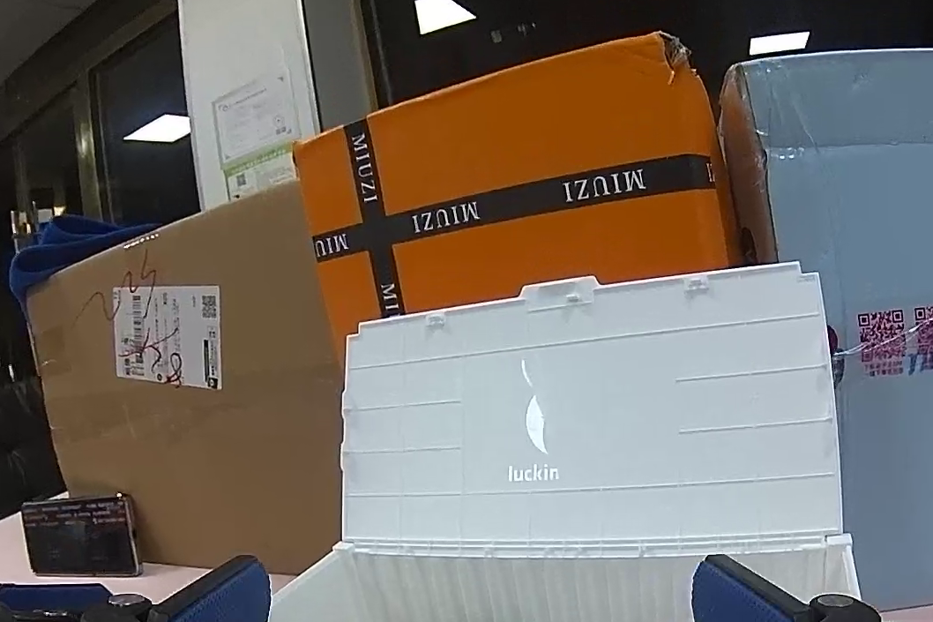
A gripper closing on the box lid at (573, 416) needs an opening of about 0.107 metres.
The distance of the box lid at (573, 416) from the brown cardboard carton at (230, 468) is about 0.320 metres.
